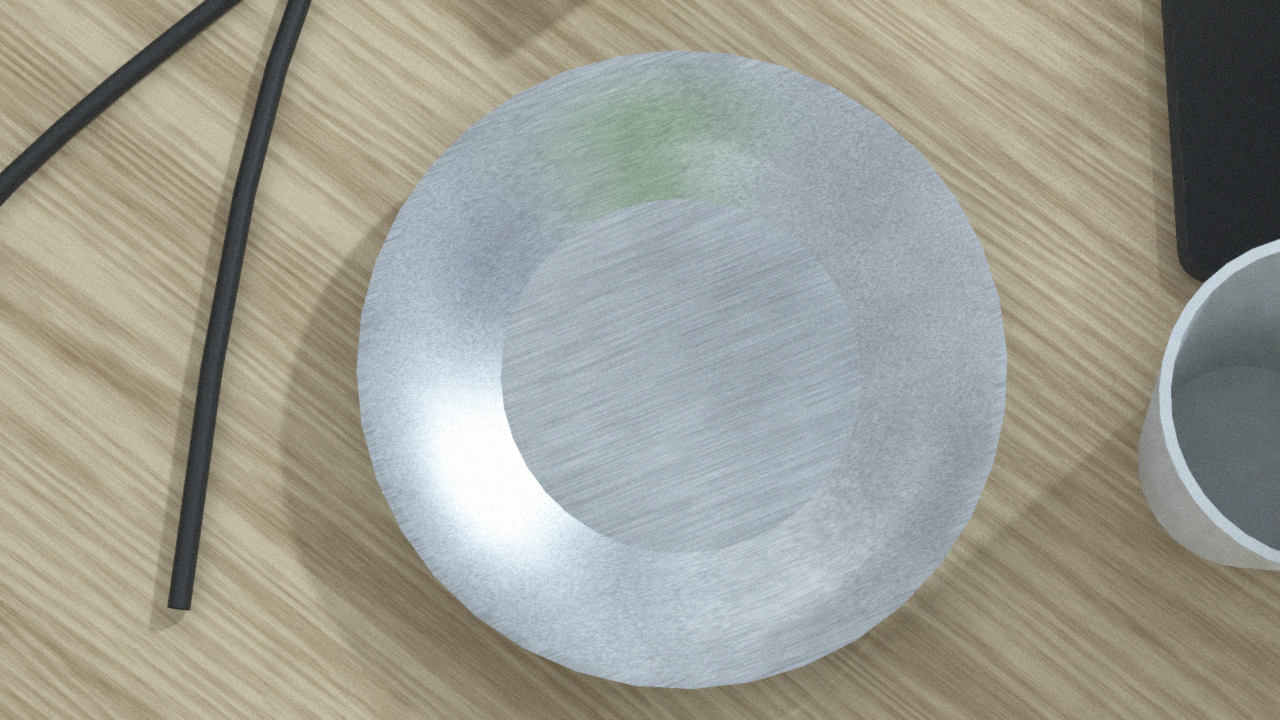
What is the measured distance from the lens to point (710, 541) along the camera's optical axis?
740 mm

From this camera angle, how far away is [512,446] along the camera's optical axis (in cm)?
74.5

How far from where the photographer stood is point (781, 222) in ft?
2.49

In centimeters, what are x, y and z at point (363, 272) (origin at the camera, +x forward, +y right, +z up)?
(76.0, -8.2, 2.6)

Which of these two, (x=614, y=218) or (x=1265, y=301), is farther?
(x=614, y=218)

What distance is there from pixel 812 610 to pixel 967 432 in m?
0.07

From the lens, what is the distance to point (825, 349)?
75.1cm

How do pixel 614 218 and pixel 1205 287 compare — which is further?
pixel 614 218

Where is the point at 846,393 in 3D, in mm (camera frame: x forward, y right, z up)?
(749, 61, -10)

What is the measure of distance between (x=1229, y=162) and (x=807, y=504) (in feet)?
0.53

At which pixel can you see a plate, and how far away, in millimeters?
[682,369], 750 millimeters

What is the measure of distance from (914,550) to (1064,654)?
5.6cm

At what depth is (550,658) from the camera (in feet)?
2.35

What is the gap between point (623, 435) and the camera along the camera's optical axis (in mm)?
746

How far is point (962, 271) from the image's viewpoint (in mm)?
740

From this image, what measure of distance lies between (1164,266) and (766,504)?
139 mm

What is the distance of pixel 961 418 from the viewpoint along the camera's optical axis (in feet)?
2.41

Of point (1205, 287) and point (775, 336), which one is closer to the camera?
point (1205, 287)
